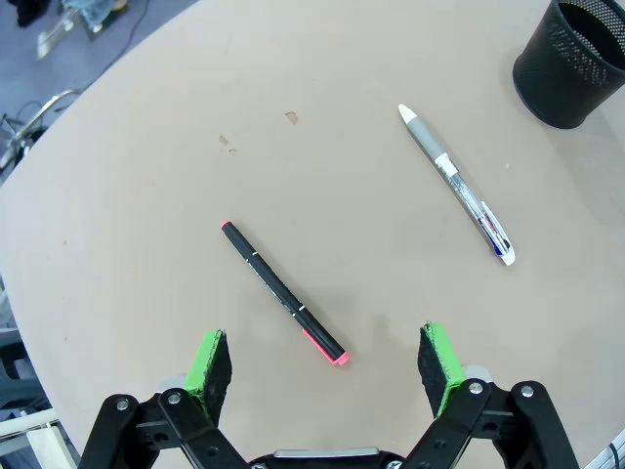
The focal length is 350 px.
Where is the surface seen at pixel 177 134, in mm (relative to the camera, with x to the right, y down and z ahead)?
(-116, -90, 281)

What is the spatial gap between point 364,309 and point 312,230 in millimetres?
68

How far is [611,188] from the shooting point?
220mm

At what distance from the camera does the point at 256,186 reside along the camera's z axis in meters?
0.264

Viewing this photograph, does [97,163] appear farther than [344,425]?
Yes

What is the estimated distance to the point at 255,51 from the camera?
0.280 metres

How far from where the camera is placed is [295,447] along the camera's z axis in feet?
0.776

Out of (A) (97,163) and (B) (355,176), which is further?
(A) (97,163)

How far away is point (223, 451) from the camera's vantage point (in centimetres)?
7.8

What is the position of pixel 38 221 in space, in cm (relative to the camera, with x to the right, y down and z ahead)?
(-29.2, -1.9, 29.8)

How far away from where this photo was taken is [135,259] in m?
0.273

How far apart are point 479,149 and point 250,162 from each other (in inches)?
6.94

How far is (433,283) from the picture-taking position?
0.776 ft

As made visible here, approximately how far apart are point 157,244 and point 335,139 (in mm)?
165

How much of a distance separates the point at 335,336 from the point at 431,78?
0.213 metres

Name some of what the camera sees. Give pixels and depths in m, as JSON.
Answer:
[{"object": "dark pink-tipped pen", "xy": [282, 293], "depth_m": 0.242}, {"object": "silver pen", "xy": [457, 186], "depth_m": 0.235}]

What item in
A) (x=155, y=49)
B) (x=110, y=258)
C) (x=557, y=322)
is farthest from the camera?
(x=155, y=49)

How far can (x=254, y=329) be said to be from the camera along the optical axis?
0.252 m
